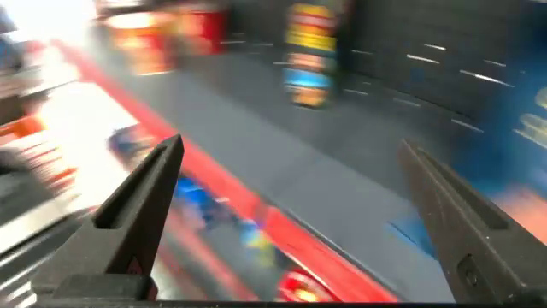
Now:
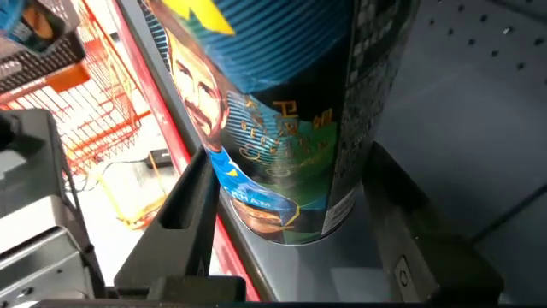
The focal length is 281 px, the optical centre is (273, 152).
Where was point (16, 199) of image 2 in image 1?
[24, 199]
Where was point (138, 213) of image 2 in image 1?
hidden
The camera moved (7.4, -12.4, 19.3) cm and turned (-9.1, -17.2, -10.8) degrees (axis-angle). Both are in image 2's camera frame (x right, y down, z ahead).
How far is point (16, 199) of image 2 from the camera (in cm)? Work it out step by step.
In image 1: (24, 199)
Lens distortion: small
Corrected for the turn = (24, 199) rotated by (9.1, 17.2, 10.8) degrees = (146, 118)
Shift in x = 146 - 16 = 130 px
Pixels from centre = 146 - 273 = -127 px
Depth = (focal length · move right - pixels from centre · move ahead) / shift = (281 · 7.4 - (-127) · 19.3) / 130 = (2079.4 - (-2451.1)) / 130 = 4530.5 / 130 = 34.9 cm
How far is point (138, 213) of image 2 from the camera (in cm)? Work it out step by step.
In image 1: hidden, so can't triangulate
Depth ≈ 122.9 cm
